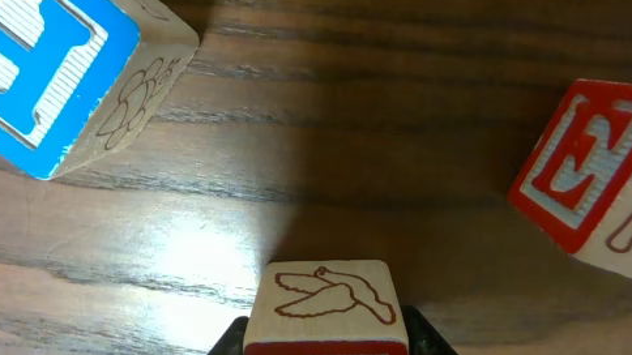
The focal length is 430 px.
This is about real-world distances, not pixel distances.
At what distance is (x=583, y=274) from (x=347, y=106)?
71 millimetres

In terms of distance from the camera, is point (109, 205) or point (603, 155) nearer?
point (603, 155)

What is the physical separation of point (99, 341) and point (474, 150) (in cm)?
10.6

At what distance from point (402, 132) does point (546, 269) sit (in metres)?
0.05

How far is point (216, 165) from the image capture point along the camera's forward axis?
0.317ft

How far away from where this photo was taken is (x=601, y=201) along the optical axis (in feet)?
0.22

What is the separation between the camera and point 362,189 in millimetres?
97

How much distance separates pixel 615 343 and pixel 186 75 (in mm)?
124

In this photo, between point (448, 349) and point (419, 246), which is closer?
point (448, 349)

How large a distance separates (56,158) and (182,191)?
35 mm

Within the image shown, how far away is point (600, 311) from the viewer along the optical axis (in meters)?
0.10

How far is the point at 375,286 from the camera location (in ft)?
0.29

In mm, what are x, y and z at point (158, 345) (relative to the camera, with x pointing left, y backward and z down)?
(42, -110, 45)

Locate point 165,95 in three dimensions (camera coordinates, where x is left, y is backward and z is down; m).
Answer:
(0.033, -0.092, -0.018)

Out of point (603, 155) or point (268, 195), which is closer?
point (603, 155)

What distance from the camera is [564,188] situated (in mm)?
77

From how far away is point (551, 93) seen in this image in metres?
0.09

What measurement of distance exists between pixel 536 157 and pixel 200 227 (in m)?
0.08

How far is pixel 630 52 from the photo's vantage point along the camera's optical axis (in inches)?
3.47

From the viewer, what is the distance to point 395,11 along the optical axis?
0.09 metres

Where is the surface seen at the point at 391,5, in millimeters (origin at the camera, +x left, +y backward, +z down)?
(-15, -87, -35)
